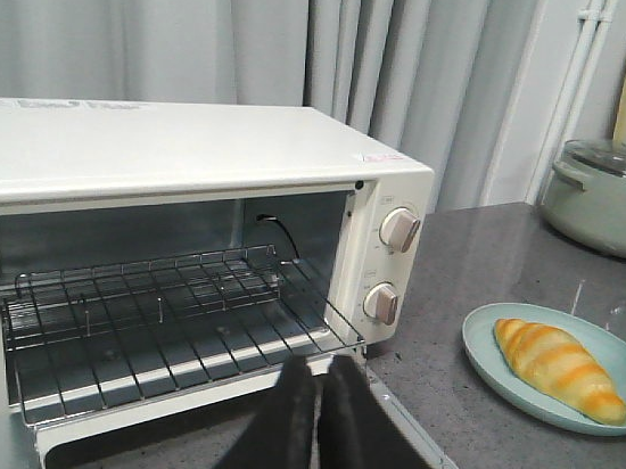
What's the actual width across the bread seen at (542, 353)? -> 0.062 metres
